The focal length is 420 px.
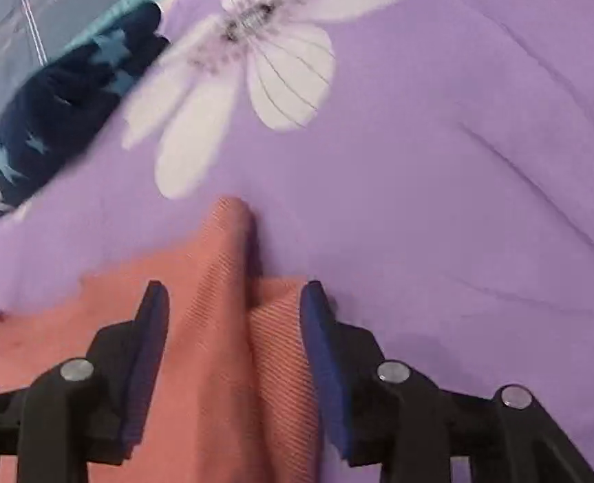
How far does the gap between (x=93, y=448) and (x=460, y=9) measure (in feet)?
0.717

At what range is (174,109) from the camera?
0.859 feet

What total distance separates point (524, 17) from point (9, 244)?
0.444 m

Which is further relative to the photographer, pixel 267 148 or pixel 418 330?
pixel 267 148

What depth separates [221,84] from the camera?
243 millimetres

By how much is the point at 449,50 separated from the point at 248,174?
111mm

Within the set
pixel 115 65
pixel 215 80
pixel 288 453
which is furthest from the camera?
pixel 115 65

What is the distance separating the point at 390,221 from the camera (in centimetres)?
15.1

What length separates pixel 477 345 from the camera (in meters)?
0.119

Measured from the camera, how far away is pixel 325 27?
215mm

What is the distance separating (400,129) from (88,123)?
280mm

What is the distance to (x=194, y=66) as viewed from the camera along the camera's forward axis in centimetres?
27.5

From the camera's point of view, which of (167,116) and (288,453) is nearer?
(288,453)

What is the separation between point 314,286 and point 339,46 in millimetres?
139

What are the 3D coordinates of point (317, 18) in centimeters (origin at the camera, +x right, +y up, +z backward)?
(1.6, 13.0, -22.5)

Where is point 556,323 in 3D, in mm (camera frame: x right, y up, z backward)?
(77, -26, -106)

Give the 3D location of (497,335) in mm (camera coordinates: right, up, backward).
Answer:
(61, -30, -116)

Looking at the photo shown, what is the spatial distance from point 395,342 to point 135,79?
0.359 meters

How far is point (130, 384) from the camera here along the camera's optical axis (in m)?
0.080

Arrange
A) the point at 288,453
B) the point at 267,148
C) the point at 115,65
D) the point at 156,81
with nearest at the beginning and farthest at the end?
1. the point at 288,453
2. the point at 267,148
3. the point at 156,81
4. the point at 115,65

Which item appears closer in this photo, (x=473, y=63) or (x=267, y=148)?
(x=473, y=63)

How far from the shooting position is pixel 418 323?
13.2 centimetres

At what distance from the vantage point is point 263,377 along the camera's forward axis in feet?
0.478
